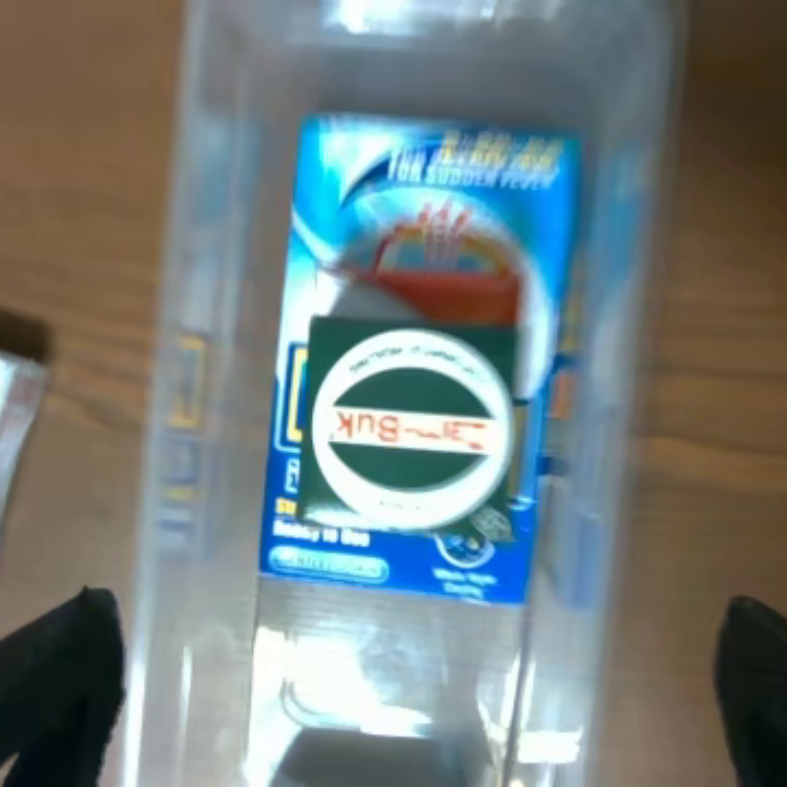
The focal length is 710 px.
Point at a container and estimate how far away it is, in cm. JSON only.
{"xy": [309, 685], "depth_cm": 30.5}
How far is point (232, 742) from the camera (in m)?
0.308
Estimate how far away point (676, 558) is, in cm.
29.3
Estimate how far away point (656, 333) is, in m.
0.291
